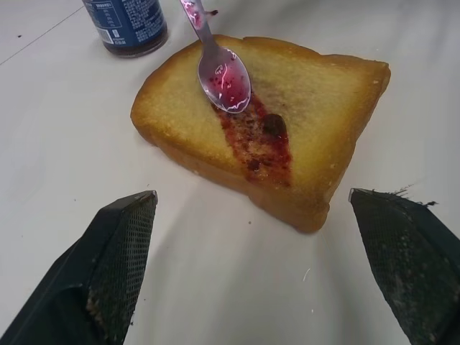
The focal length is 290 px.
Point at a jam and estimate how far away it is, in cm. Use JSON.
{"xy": [256, 132], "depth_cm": 15.0}
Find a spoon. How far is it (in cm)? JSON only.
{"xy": [223, 72], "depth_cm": 15.9}
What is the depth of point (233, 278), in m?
0.13
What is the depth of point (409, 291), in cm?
7.0
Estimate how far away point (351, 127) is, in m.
0.14
